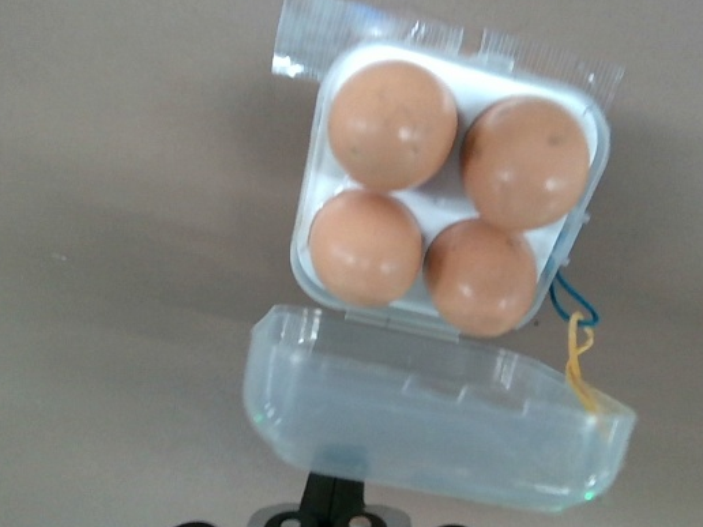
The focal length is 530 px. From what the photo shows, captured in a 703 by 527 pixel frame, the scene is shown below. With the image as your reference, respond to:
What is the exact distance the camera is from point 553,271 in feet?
0.708

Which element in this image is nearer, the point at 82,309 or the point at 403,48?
the point at 403,48

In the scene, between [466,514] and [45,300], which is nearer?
[45,300]

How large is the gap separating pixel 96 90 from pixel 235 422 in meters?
0.180

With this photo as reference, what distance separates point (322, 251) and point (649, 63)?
0.145 m

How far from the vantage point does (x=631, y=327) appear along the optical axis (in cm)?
25.5

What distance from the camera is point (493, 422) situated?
6.39 inches

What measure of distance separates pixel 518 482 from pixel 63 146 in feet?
0.713

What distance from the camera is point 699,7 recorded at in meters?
0.191

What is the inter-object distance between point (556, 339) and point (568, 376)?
25mm

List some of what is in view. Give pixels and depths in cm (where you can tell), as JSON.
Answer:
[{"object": "box", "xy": [446, 213], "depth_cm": 19.9}, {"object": "clear lid", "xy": [435, 414]}]

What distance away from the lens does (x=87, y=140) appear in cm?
22.2

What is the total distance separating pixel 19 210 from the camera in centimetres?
23.7

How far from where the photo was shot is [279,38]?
200mm

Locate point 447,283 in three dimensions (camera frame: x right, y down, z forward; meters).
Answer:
(0.035, 0.008, 0.193)

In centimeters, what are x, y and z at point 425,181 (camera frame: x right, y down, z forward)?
(2.7, -3.0, 19.3)

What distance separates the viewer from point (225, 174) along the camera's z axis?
22.7 cm

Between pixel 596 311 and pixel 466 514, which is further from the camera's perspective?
pixel 466 514
